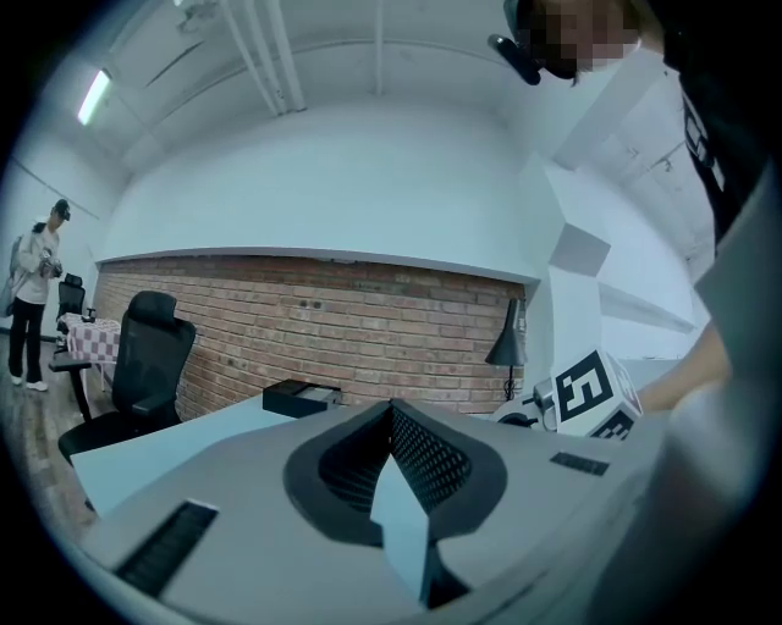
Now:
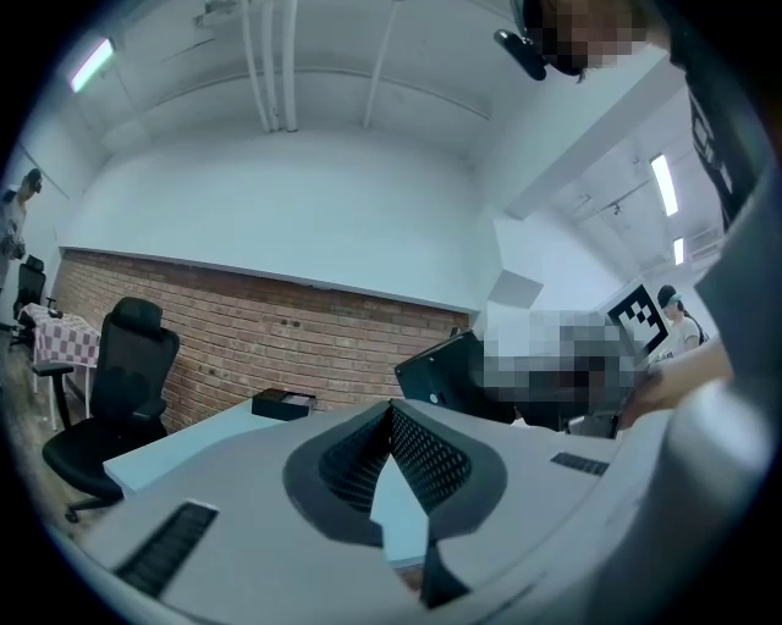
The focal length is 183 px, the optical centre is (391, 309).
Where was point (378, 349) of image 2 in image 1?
[414, 331]
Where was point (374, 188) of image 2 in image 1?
[396, 147]
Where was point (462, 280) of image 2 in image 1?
[514, 241]
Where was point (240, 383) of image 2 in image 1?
[258, 374]
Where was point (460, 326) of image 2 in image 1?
[516, 300]
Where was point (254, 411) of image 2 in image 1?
[265, 407]
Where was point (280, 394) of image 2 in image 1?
[297, 387]
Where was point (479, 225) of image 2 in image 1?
[526, 177]
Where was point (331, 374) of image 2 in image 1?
[359, 362]
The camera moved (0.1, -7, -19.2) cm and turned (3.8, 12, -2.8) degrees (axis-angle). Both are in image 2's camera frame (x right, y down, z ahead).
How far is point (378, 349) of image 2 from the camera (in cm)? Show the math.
Match in image 1: (414, 331)
Lens distortion: small
With the camera's turn undone = (414, 331) rotated by (-3.8, -12, 2.8) degrees = (374, 344)
Disparity in y = 344 - 349 = -5 px, too small to triangulate
Depth ~ 100.4 cm
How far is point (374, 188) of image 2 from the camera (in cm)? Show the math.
Match in image 1: (396, 147)
Lens distortion: too large to triangulate
Depth ~ 111.3 cm
